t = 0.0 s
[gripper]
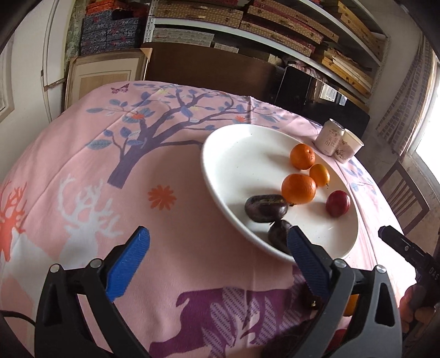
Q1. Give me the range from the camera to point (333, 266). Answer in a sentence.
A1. It's 6.2 cm away.

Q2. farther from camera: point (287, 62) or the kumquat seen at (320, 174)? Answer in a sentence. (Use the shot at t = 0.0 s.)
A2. It's point (287, 62).

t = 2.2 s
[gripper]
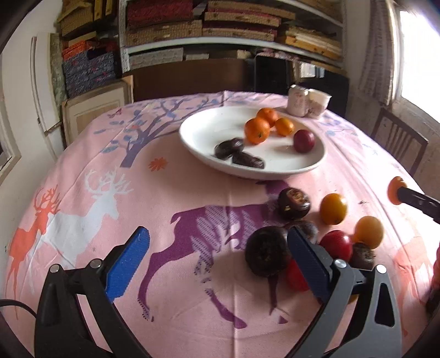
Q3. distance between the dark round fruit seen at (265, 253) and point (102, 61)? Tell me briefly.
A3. 148.9 cm

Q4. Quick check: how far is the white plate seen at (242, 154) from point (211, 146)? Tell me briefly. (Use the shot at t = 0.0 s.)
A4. approx 6.6 cm

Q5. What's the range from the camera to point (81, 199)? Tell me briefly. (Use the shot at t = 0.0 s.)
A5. Looks like 14.1 cm.

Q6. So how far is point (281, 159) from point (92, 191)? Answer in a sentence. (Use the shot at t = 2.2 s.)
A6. My estimate is 29.5 cm.

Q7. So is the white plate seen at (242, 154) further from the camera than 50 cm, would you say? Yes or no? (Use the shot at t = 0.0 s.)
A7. no

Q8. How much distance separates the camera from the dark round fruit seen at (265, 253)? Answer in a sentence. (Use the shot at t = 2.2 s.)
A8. It's about 12.4 cm away.

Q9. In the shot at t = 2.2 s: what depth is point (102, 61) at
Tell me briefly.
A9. 80.3 cm or so.

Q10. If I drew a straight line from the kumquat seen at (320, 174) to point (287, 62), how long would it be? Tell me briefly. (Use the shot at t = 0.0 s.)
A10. Around 116.8 cm, point to point.

